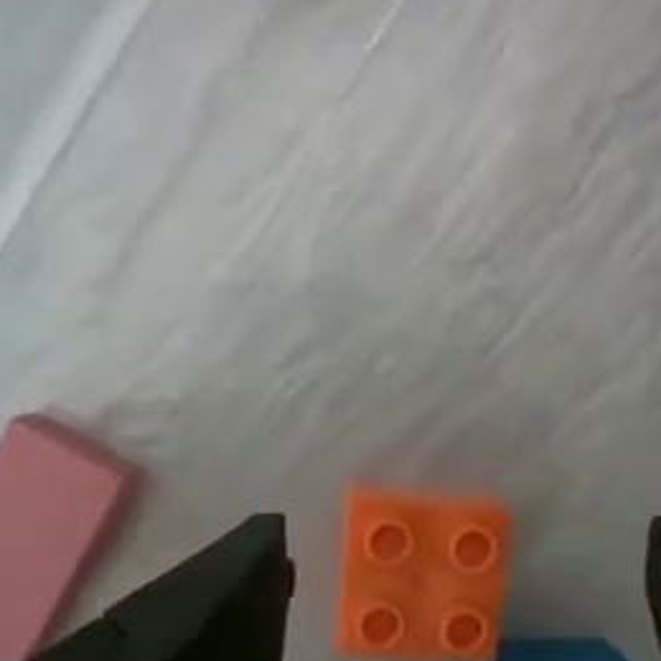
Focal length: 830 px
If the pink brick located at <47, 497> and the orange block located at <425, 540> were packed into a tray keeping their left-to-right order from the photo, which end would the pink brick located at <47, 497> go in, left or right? left
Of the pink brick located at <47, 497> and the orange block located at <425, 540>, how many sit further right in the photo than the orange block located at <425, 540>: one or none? none
